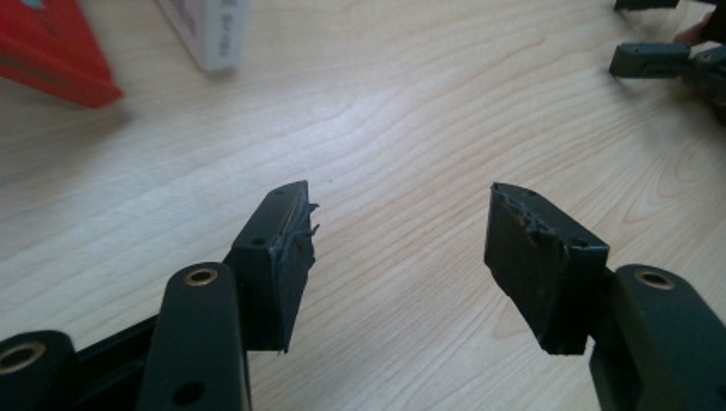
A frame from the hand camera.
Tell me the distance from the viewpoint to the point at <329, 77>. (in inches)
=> 7.0
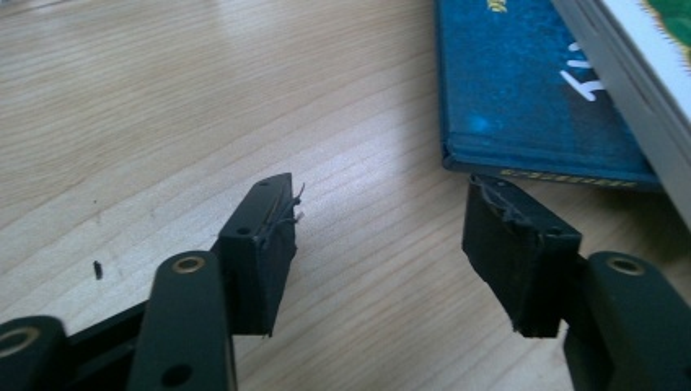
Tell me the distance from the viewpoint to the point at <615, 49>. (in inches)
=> 4.7
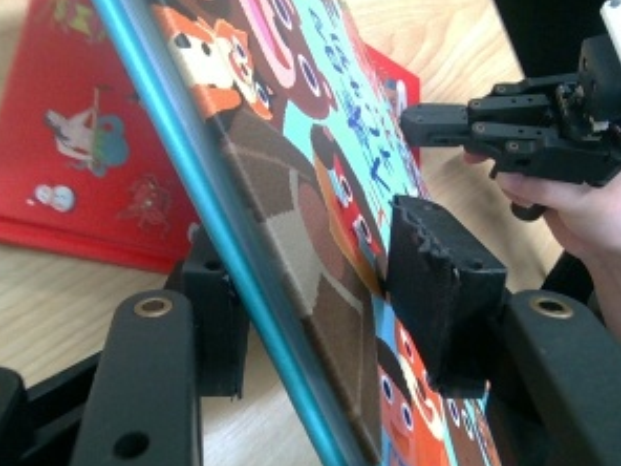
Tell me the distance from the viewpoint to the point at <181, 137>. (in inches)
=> 2.6
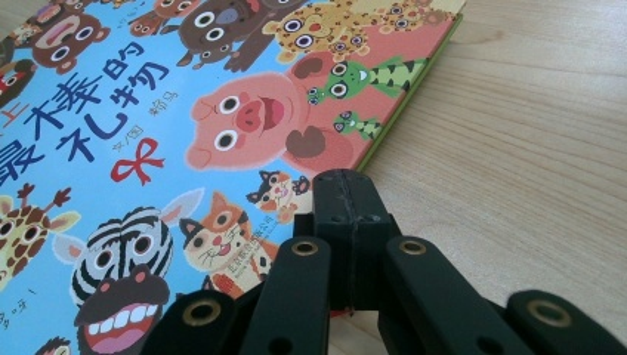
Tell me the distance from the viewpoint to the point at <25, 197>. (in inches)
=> 5.8
